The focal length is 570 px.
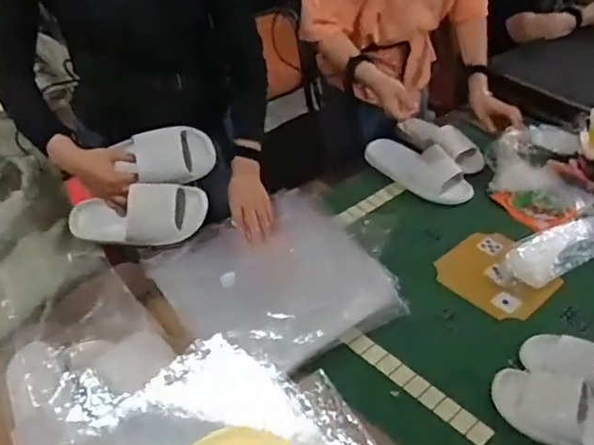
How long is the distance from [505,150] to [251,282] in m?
0.78

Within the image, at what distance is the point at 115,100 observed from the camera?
126.1cm

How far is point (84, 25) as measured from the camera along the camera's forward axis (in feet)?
3.90

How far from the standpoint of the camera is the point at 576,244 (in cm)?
119.7

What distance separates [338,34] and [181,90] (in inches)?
15.06

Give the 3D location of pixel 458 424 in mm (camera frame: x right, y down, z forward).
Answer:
(258, 324, 864)

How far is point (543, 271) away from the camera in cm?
111.1

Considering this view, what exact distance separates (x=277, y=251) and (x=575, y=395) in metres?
0.61

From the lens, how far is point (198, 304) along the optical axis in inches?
41.26

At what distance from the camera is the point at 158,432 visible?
58.1cm

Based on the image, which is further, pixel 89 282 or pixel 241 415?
pixel 89 282

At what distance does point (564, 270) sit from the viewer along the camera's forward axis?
1.17 meters

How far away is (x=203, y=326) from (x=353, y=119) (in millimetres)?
866

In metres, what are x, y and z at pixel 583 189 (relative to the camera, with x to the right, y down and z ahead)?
(0.718, -0.082, 1.364)

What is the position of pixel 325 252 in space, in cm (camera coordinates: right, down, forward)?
(6.1, 6.2, 115.1)

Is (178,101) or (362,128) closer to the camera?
(178,101)

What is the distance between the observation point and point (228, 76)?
122.4 cm

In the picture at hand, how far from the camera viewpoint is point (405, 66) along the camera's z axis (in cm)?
153.5

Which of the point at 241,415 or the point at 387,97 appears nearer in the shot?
the point at 241,415

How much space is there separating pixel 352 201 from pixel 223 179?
0.30m

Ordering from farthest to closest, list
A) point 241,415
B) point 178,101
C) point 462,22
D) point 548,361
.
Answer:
point 462,22, point 178,101, point 548,361, point 241,415

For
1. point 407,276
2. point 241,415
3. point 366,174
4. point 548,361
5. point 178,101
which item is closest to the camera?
point 241,415

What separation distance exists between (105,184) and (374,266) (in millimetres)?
537
